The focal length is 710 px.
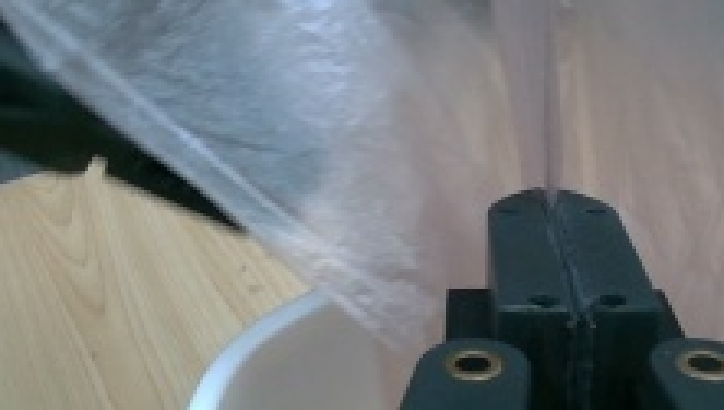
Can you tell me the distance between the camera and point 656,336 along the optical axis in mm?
76

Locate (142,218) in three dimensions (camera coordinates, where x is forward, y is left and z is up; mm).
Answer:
(441, 125, -7)

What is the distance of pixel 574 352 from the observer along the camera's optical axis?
3.07 inches

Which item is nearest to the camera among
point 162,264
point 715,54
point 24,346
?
point 715,54

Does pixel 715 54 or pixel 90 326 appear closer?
pixel 715 54

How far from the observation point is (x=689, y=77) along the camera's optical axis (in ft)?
0.431

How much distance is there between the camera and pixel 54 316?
387mm

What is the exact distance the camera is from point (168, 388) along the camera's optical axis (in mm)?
347

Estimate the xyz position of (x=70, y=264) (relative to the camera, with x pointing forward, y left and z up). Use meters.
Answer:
(0.416, 0.155, -0.032)

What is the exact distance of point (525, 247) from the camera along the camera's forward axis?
93mm

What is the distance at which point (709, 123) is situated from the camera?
13.3 cm

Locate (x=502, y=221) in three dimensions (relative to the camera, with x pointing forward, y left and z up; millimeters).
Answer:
(106, -21, -2)

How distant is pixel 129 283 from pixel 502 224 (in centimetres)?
33.1

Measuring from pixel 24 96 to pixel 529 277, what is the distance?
0.107 m

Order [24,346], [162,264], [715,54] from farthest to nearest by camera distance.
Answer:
1. [162,264]
2. [24,346]
3. [715,54]

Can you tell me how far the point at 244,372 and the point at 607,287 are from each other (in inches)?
3.79

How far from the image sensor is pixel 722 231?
0.139 metres

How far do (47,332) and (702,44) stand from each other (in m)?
0.345

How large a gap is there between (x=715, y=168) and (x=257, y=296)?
28.6 centimetres

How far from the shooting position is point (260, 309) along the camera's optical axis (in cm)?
37.9

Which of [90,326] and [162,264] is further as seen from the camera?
[162,264]

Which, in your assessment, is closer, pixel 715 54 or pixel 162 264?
pixel 715 54
